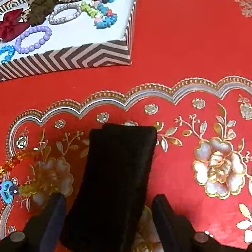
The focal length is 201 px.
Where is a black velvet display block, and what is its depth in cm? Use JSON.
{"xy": [112, 188], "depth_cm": 13.3}
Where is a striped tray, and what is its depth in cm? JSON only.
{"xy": [57, 61], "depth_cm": 20.6}
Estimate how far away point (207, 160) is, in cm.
14.5
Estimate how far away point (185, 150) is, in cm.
15.4
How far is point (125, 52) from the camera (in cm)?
18.0
